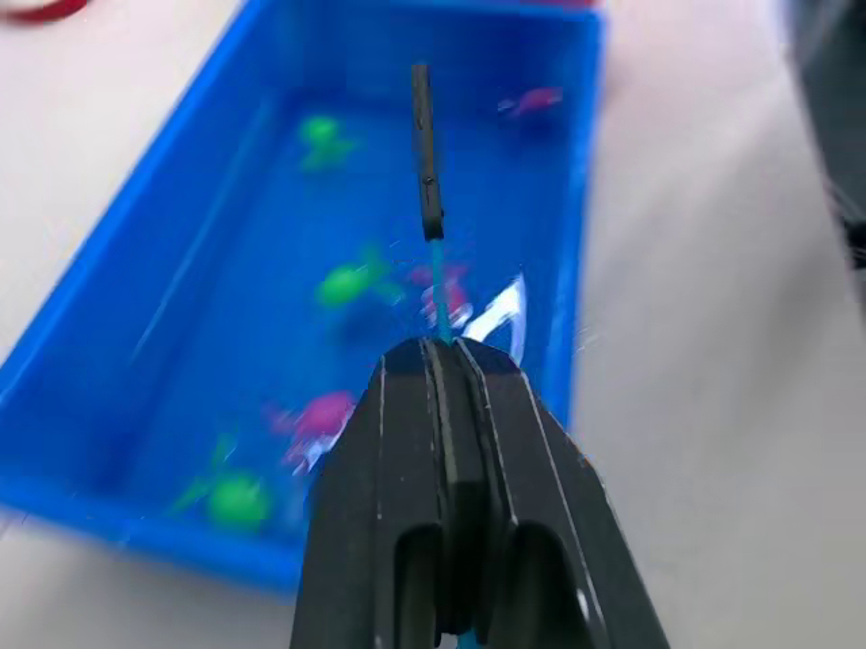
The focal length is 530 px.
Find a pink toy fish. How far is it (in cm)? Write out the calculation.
Position in the image: (536, 100)
Edges: (500, 110), (561, 93)
Size in the image = √((561 − 500)² + (110 − 93)²) = 63 px
Real size ≈ 3.7 cm
Depth = focal length × real size / size in the image = 530 × 3.7 / 63 = 31.1 cm
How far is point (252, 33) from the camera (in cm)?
28.2
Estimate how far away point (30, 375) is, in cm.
18.2
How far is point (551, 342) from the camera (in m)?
0.20
